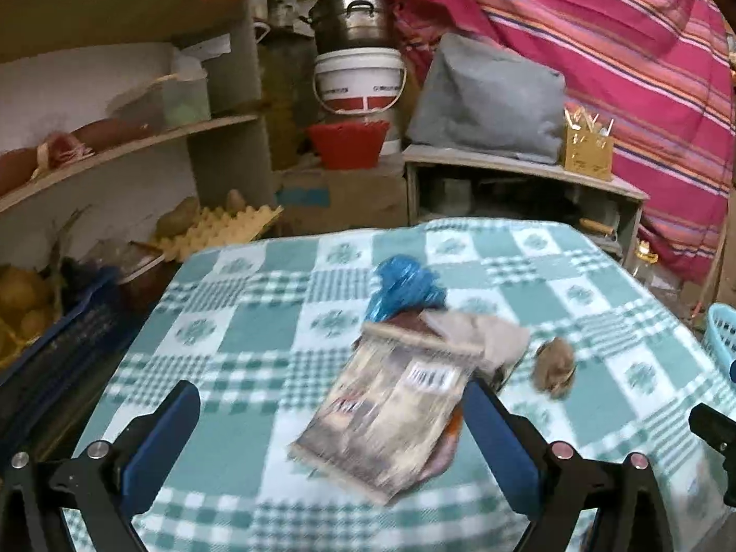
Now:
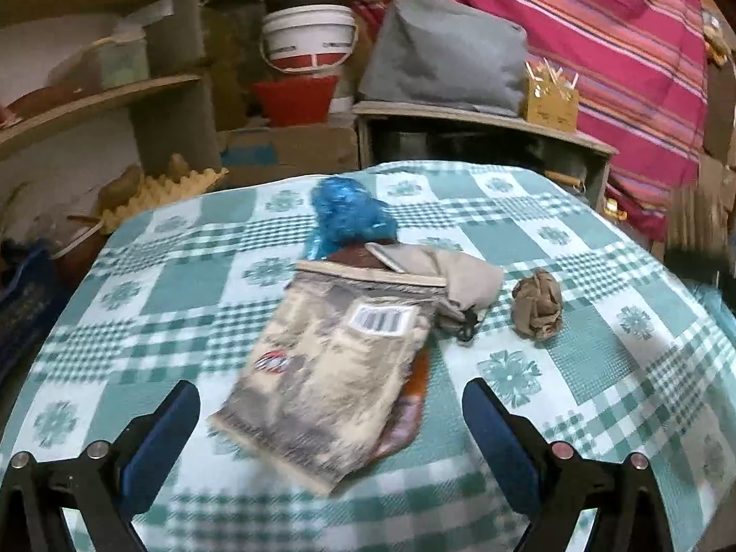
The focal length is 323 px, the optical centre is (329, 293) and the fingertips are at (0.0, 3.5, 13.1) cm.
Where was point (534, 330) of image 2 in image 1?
[550, 386]
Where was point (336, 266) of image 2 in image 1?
[396, 331]
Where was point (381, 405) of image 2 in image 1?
[428, 442]
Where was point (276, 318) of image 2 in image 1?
[347, 371]
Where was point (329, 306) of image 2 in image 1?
[391, 365]
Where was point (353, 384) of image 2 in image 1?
[408, 425]
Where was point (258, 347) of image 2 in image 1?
[332, 393]
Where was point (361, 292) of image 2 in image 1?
[416, 354]
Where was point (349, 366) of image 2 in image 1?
[405, 412]
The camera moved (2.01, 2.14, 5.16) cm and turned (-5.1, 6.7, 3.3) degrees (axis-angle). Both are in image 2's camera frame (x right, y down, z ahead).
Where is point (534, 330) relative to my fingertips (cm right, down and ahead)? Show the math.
Match in image 1: (550, 386)
Lens distortion: too large to triangulate
Depth by eye ~ 18.5 cm
Right of the camera ~ 13.9 cm
Down from the camera ~ 2.5 cm
Offset = (right, down, depth) - fingertips = (13.9, 2.5, 18.5) - (0.0, 3.5, 13.1) = (13.9, -1.0, 5.4) cm
Would the fingertips close on that exact spot? no
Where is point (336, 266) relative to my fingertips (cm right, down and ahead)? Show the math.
Match in image 1: (396, 331)
Lens distortion: small
With the camera's turn undone = (396, 331) rotated by (5.1, -6.7, -3.3) degrees = (358, 299)
Parallax in y = 299 - 266 = 33 px
Pixels from centre = 299 - 293 = 6 px
Depth = (focal length * move down - pixels from centre * move ahead) / parallax = (323 * 2.14 - 6 * 5.16) / 33 = (691.22 - 30.96) / 33 = 660.26 / 33 = 20.0 cm
Right of the camera = (x - centre x) * depth / focal length = (336 - 329) * 20.0 / 323 = 0.4 cm
Down from the camera = (y - centre y) * depth / focal length = (266 - 293) * 20.0 / 323 = -1.7 cm
Offset = (right, down, depth) - fingertips = (0.4, -1.7, 20.0) - (0.0, 3.5, 13.1) = (0.4, -5.2, 6.9) cm
Would the fingertips close on that exact spot? no
